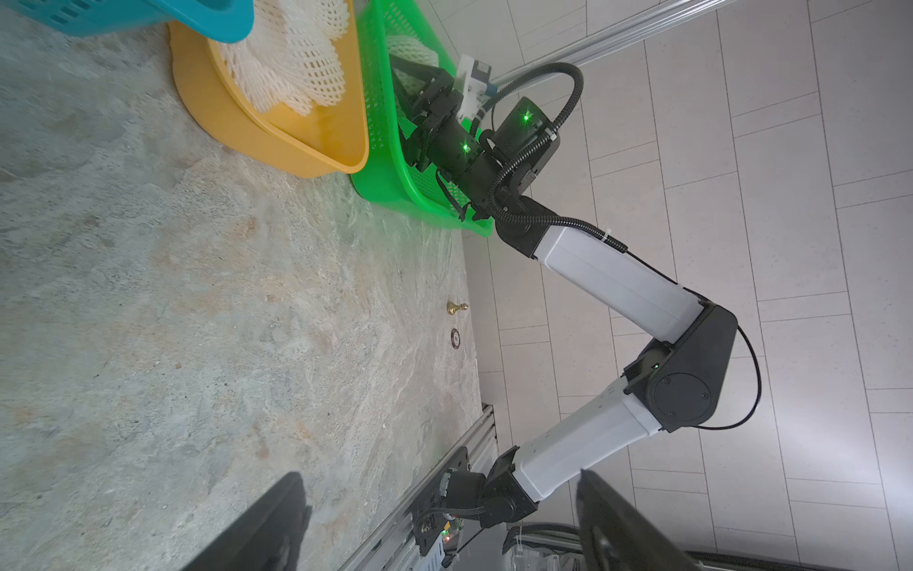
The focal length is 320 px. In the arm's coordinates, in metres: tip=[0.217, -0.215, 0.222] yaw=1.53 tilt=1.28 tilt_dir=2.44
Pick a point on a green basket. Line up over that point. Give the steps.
Green basket: at (388, 183)
Spot straight below the gripper: (109, 463)
Gap right in the picture ≈ 0.140 m
Gap up in the picture ≈ 0.267 m
Picture right, in the arm's axes = (cos(yaw), sin(yaw)) = (cos(1.53), sin(1.53)) = (0.041, 0.999)
Picture up, in the arm's axes = (-sin(yaw), cos(yaw)) = (-0.999, 0.041)
Move = gap right × picture right + gap up × picture up = 0.140 × (0.041, 0.999) + 0.267 × (-0.999, 0.041) = (-0.261, 0.151) m
Goal = tip + move = (0.217, -0.215) + (-0.261, 0.151) = (-0.044, -0.064) m
Distance to move = √((-0.261)² + 0.151²) = 0.302 m
Lined up already (within 0.02 m)? 0.302 ≥ 0.02, so no
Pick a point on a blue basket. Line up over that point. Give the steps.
Blue basket: at (220, 18)
Spot straight below the gripper: (109, 463)
Gap right in the picture ≈ -0.056 m, ignoring height (the point only appears right of the landing spot because of the viewpoint)
Gap up in the picture ≈ 0.197 m
Picture right, in the arm's axes = (cos(yaw), sin(yaw)) = (cos(1.53), sin(1.53)) = (0.041, 0.999)
Picture up, in the arm's axes = (-sin(yaw), cos(yaw)) = (-0.999, 0.041)
Move = gap right × picture right + gap up × picture up = -0.056 × (0.041, 0.999) + 0.197 × (-0.999, 0.041) = (-0.199, -0.048) m
Goal = tip + move = (0.217, -0.215) + (-0.199, -0.048) = (0.018, -0.263) m
Distance to move = √((-0.199)² + (-0.048)²) = 0.205 m
Lined up already (within 0.02 m)? 0.205 ≥ 0.02, so no
